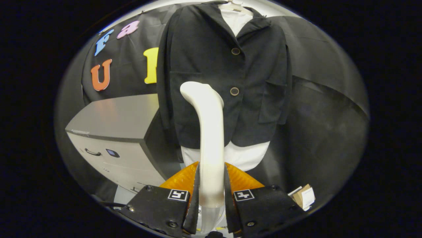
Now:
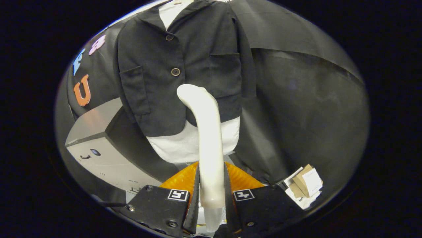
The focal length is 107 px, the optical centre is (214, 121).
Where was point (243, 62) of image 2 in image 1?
[286, 93]
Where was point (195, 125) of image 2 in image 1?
[236, 145]
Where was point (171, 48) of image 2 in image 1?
[236, 64]
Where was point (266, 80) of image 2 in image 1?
[290, 106]
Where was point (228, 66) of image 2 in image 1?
[277, 96]
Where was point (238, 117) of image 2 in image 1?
[268, 141]
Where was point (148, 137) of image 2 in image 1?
[183, 148]
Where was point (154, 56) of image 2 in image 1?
[216, 67]
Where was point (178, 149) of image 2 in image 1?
hidden
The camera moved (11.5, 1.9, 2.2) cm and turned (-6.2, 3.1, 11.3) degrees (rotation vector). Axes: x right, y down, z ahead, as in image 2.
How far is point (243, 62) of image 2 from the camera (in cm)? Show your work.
In image 1: (286, 93)
Lens distortion: too large to triangulate
Depth ≈ 26.8 cm
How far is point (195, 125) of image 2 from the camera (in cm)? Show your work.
In image 1: (236, 145)
Lens distortion: small
Without the rotation = (236, 145) rotated by (6.2, -3.1, -11.3) degrees = (233, 129)
Parallax in x = 233 − 195 = 38 px
Pixels from centre = 233 − 214 = 19 px
Depth = (focal length × move right − pixels from centre × move ahead) / parallax = (107 × 11.5 − 19 × 2.2) / 38 = (1230.5 − 41.8) / 38 = 1188.7 / 38 = 31.3 cm
